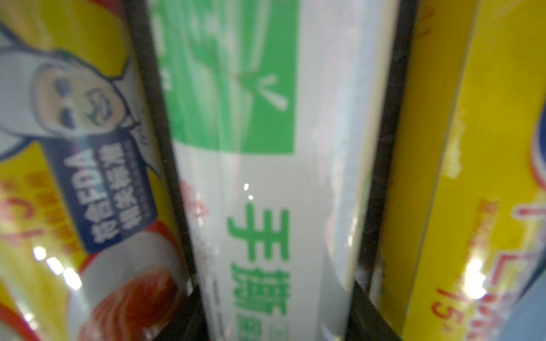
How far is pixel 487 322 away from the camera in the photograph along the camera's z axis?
0.062 meters

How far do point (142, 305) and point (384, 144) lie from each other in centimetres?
9.9

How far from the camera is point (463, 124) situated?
4.9cm

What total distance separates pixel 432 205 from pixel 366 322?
0.040 meters

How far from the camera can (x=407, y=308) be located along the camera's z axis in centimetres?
7.0

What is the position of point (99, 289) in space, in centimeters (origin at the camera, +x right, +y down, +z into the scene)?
(-4.9, 3.2, 5.3)

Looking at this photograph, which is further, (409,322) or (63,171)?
(409,322)

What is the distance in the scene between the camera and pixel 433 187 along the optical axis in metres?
0.056

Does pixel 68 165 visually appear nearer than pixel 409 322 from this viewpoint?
Yes

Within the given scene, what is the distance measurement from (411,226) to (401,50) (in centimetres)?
5.5

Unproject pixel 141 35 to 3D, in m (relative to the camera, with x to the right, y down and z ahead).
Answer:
(-0.042, -0.039, 0.060)

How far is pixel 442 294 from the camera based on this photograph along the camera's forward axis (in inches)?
2.44

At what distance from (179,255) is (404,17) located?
4.33 inches

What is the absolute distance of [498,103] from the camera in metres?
0.046

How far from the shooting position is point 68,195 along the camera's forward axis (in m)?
0.046

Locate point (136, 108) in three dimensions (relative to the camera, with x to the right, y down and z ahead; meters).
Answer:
(-0.041, -0.016, 0.057)

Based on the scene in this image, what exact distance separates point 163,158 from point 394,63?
8.9 cm

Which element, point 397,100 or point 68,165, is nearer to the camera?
point 68,165

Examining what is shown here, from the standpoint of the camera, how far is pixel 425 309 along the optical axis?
0.066 metres

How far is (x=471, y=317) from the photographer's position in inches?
2.43

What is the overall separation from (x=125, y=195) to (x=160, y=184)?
0.036ft
